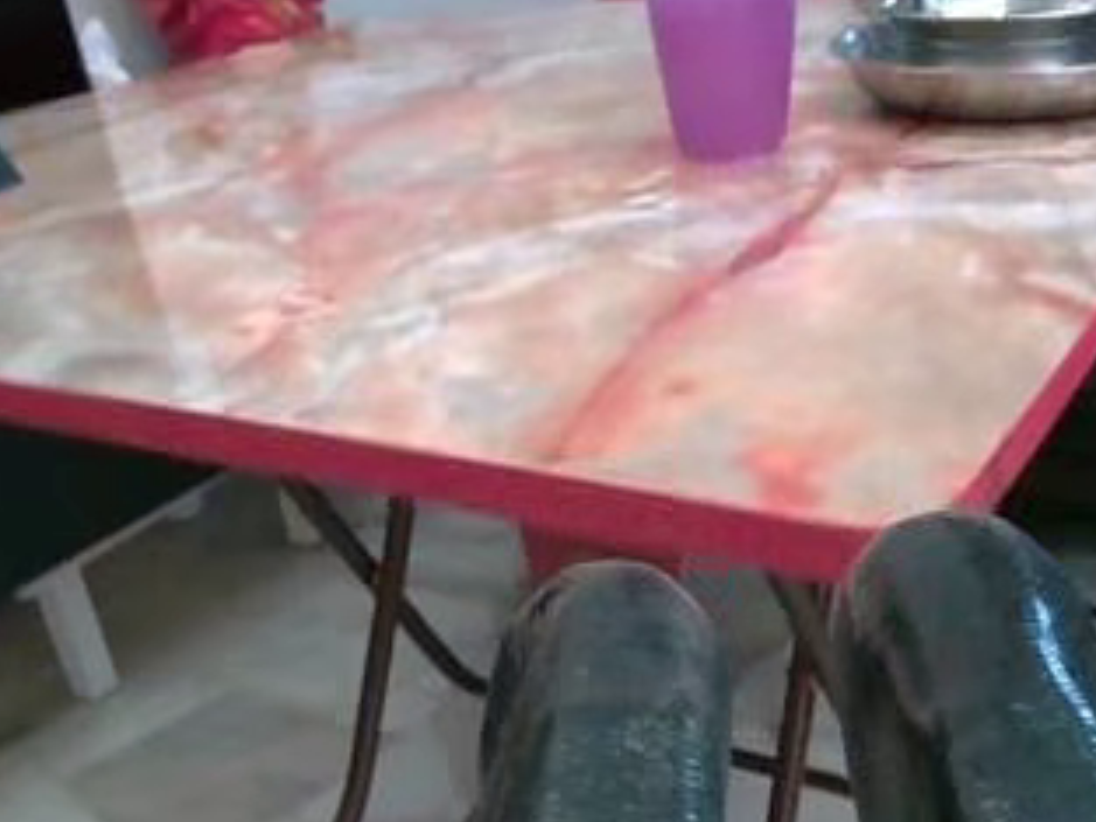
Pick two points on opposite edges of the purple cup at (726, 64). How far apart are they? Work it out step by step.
Actual size ≈ 6.5 cm
Edge pixels: (660, 64), (793, 64)
Size in pixels = 793 − 660 = 133 px
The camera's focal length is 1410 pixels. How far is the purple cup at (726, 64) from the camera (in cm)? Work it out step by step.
Depth = focal length × actual size ÷ size in pixels = 1410 × 6.5 ÷ 133 = 68.9 cm
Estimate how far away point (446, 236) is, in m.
0.635
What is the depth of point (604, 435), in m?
0.437
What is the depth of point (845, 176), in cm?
66.4
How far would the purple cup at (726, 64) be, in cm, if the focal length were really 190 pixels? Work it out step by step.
Depth = focal length × actual size ÷ size in pixels = 190 × 6.5 ÷ 133 = 9.3 cm
